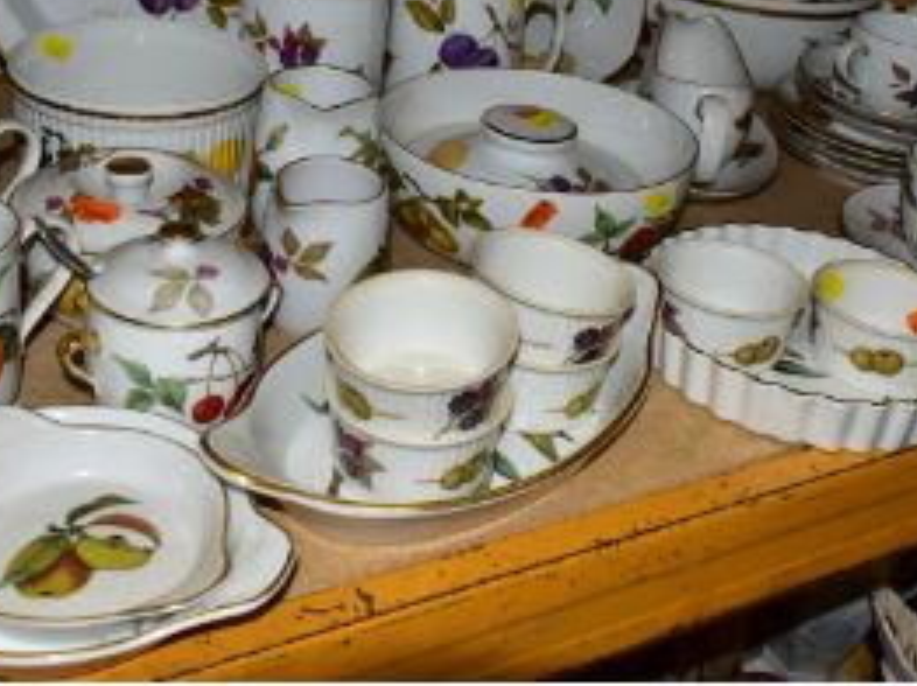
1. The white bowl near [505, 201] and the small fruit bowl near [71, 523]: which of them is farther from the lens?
The white bowl.
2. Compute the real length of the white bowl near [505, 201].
172 mm.
